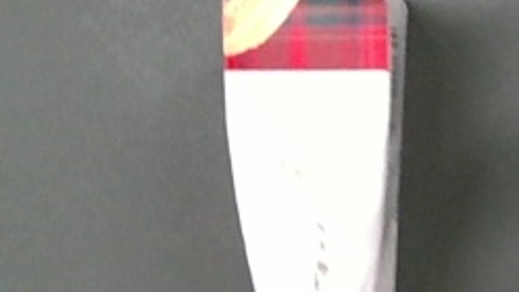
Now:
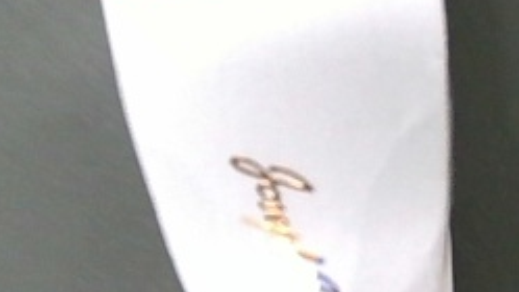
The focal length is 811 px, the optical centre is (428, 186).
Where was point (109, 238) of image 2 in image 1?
[146, 203]
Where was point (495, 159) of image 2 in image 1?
[429, 152]
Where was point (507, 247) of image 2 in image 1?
[437, 217]
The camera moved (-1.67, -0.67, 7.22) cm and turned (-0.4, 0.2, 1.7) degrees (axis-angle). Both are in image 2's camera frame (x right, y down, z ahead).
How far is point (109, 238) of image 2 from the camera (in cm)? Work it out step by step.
Same point in image 1: (146, 203)
Lens distortion: small
Without the rotation = (146, 203) rotated by (0.4, -0.2, -1.7) degrees = (143, 206)
Parallax in x = 143 − 109 = 34 px
Pixels from centre = 143 − 428 = -285 px
Depth = (focal length × move right − pixels from centre × move ahead) ÷ parallax = (811 × (-1.67) − (-285) × 7.22) ÷ 34 = (-1354.37 − (-2057.7)) ÷ 34 = 703.33 ÷ 34 = 20.7 cm
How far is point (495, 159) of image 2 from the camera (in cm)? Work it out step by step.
Same point in image 1: (429, 152)
Lens distortion: small
Without the rotation = (429, 152) rotated by (0.4, -0.2, -1.7) degrees = (425, 146)
Parallax in x = 425 − 495 = -70 px
Pixels from centre = 425 − 428 = -3 px
Depth = (focal length × move right − pixels from centre × move ahead) ÷ parallax = (811 × (-1.67) − (-3) × 7.22) ÷ (-70) = (-1354.37 − (-21.66)) ÷ (-70) = -1332.71 ÷ (-70) = 19.0 cm
